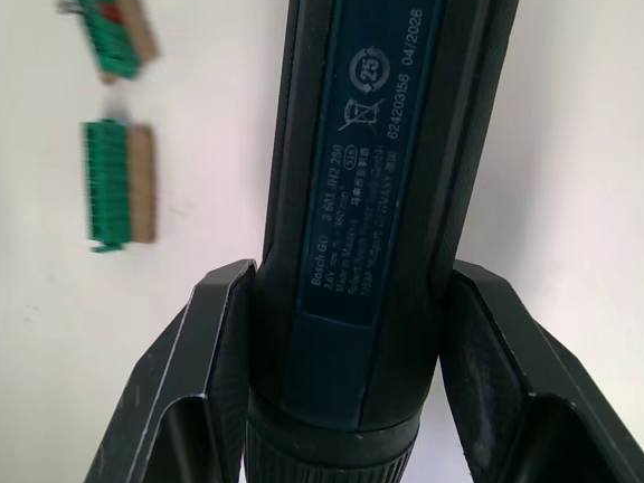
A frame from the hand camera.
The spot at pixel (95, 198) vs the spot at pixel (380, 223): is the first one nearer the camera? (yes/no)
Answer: no
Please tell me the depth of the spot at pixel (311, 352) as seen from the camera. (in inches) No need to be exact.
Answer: 3 in
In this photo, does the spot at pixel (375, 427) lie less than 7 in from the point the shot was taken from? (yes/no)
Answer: yes
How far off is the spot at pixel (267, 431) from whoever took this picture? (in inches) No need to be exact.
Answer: 3 in
